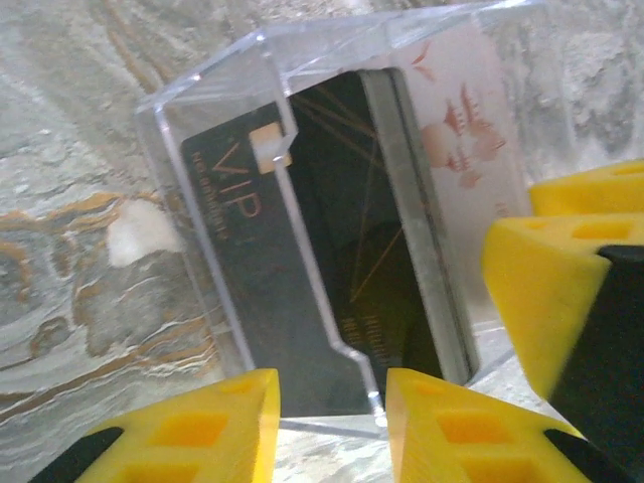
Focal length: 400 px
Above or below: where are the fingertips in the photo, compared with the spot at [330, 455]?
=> above
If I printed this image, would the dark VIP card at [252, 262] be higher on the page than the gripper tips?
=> yes
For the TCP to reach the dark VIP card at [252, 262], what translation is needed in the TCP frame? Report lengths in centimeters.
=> left 2.2, then up 1.9, then forward 2.7
